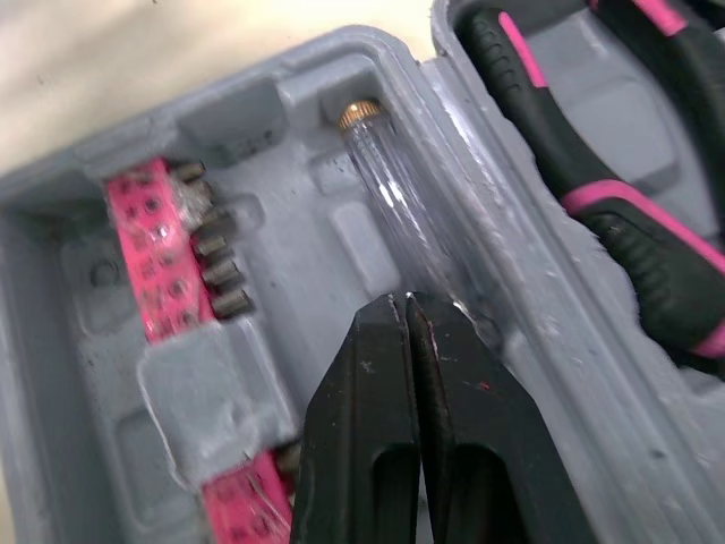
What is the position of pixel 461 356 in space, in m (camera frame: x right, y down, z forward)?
(0.016, 0.014, 0.073)

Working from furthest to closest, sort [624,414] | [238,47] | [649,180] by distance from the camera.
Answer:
[238,47], [649,180], [624,414]

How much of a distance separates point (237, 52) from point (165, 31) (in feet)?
0.093

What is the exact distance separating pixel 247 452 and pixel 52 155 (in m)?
0.090

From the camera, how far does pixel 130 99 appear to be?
0.136m

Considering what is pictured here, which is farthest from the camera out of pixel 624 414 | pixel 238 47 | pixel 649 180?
pixel 238 47

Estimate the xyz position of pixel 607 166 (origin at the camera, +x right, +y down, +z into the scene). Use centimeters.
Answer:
(5.9, -2.6, 10.6)

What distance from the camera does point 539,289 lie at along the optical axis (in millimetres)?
92

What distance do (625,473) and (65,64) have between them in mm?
194

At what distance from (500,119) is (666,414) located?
72 mm

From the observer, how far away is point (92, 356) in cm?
11.1

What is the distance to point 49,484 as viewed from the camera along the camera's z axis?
9.5 centimetres

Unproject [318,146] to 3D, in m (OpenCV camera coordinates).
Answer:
(-0.012, -0.033, 0.115)

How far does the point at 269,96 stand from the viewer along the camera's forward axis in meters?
0.113

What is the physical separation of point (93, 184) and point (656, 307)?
13.9cm

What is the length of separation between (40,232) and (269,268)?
0.065 m

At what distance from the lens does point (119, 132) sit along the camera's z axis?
0.111 meters

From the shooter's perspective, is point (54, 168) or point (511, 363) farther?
point (54, 168)

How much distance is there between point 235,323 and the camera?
0.330ft

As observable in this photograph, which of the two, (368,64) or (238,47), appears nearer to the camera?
(368,64)

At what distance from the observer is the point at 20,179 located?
11.1 centimetres

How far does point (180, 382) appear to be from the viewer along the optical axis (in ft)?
0.314

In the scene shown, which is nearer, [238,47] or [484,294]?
[484,294]
